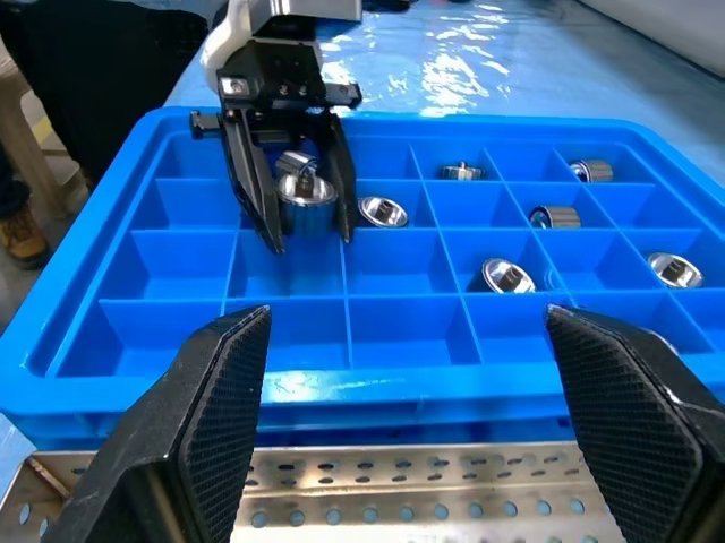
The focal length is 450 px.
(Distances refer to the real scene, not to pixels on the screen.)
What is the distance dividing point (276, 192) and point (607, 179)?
0.772ft

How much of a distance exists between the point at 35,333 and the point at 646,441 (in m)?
0.183

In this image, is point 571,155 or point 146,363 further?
point 571,155

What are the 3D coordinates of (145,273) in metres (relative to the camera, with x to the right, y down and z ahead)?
(-0.111, 0.000, 0.232)

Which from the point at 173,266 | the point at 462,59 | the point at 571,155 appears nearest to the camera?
the point at 173,266

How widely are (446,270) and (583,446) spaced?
14.4cm

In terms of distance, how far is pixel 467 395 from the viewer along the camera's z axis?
0.493ft

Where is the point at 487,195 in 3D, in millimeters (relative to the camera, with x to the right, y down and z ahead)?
(81, -49, 281)

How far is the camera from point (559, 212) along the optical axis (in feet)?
0.866

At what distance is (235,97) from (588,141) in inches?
9.71

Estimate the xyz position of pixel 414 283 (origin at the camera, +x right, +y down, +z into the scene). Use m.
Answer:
(0.031, 0.006, 0.250)

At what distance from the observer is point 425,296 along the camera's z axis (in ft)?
0.667

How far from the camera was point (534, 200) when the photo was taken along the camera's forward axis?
285mm

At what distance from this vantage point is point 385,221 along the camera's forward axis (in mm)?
258

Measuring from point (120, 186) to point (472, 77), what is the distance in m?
0.443

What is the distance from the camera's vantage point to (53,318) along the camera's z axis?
16.5 cm

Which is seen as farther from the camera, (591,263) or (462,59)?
(462,59)

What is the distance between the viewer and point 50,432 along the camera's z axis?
0.147 m

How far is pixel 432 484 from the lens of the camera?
0.179 metres

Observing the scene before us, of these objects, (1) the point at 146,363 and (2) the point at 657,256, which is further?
(2) the point at 657,256

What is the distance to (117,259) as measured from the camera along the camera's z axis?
207mm

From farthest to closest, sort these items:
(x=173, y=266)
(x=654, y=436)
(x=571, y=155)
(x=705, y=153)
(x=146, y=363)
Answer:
1. (x=705, y=153)
2. (x=571, y=155)
3. (x=173, y=266)
4. (x=146, y=363)
5. (x=654, y=436)

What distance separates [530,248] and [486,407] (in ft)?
0.389
